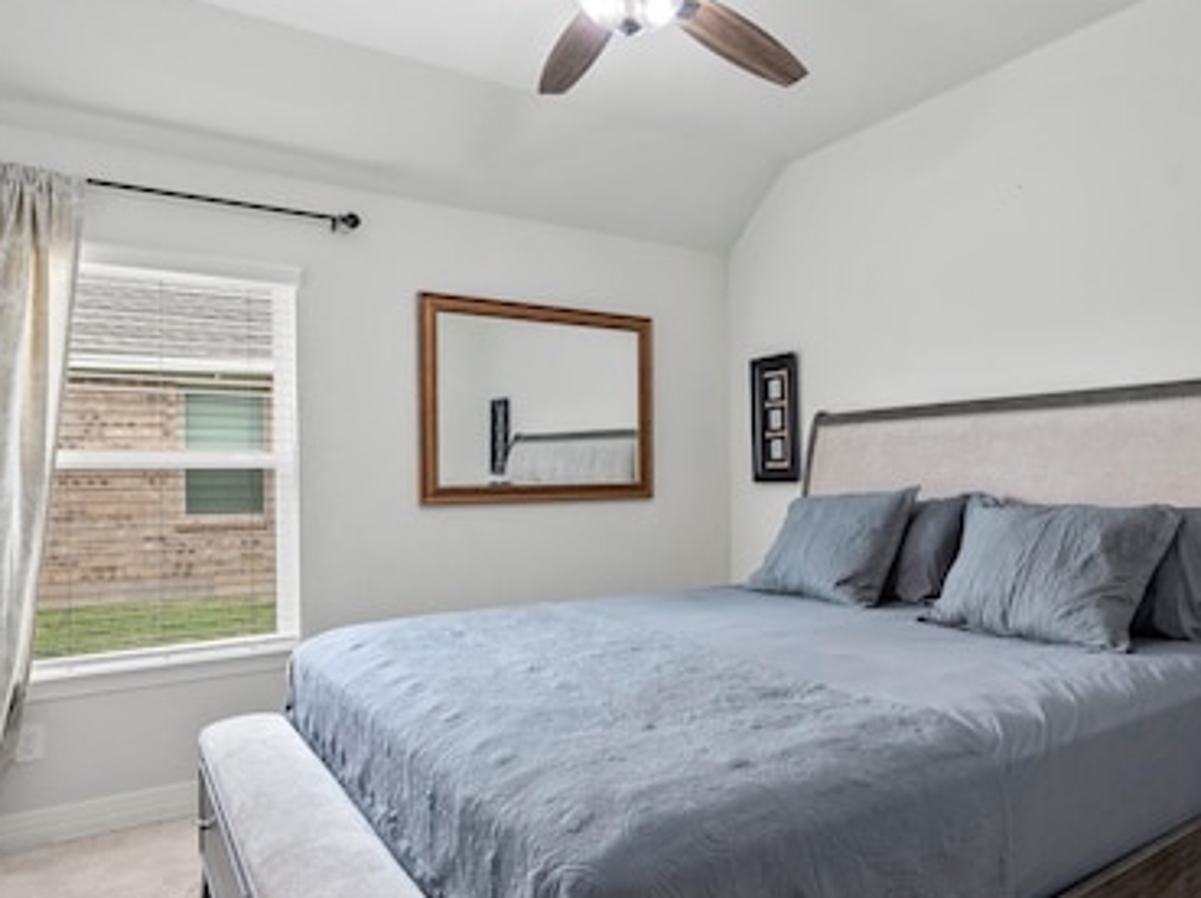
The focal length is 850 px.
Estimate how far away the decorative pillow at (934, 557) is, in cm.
305.0
